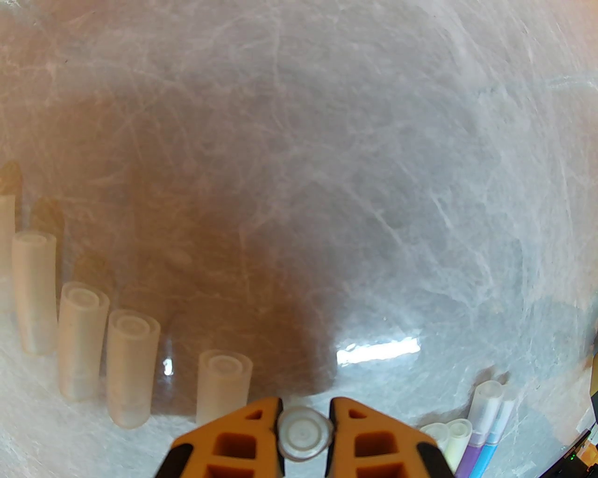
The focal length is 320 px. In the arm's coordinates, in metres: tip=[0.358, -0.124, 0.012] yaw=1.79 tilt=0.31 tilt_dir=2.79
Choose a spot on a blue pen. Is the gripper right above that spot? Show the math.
Blue pen: at (509, 397)
Where the gripper would land: (280, 396)
Offset right in the picture ≈ 0.116 m
Offset up in the picture ≈ -0.032 m
Picture right, in the arm's axes = (cos(yaw), sin(yaw)) = (cos(1.79), sin(1.79)) = (-0.217, 0.976)
Picture up, in the arm's axes = (-sin(yaw), cos(yaw)) = (-0.976, -0.217)
Move = offset right · picture right + offset up · picture up = 0.116 · (-0.217, 0.976) + (-0.032) · (-0.976, -0.217) = (0.006, 0.120) m
Target = tip + move = (0.358, -0.124) + (0.006, 0.120) = (0.364, -0.004) m
Length of the move = √(0.006² + 0.120²) = 0.120 m
Lined up (within 0.02 m)? 0.120 ≥ 0.02, so no
